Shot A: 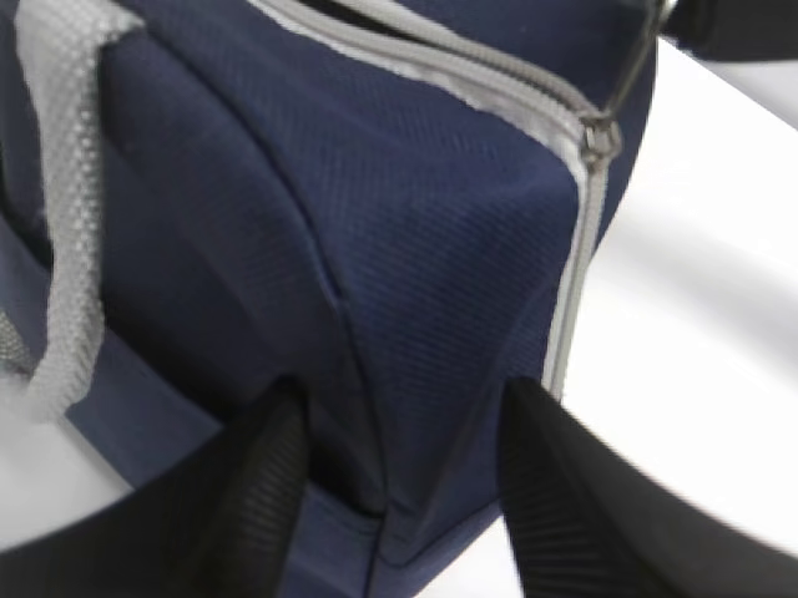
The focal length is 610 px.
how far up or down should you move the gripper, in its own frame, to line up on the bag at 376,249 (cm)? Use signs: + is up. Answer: 4.8
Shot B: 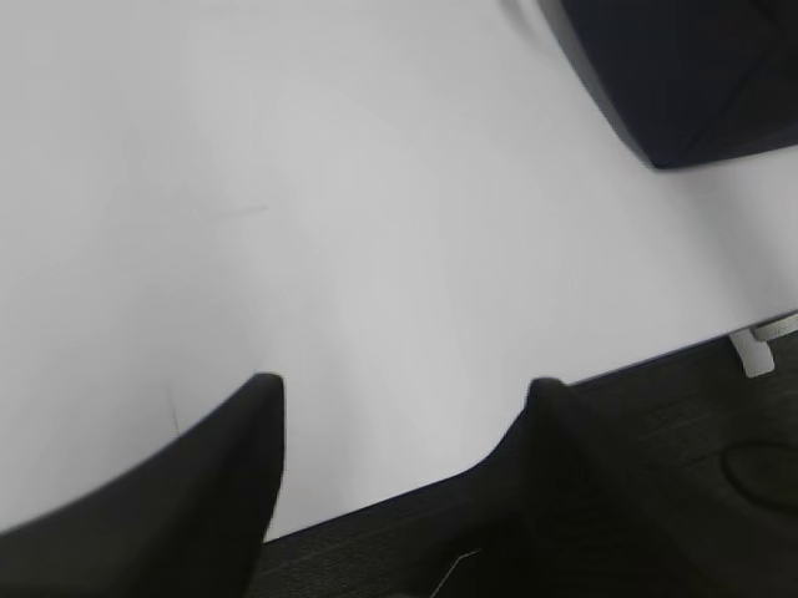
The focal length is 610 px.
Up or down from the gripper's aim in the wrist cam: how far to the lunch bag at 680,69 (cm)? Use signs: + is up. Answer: 6.0
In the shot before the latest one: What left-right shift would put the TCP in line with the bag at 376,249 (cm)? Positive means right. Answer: -0.6
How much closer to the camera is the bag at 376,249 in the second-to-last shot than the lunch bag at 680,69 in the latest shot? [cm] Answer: 29.0
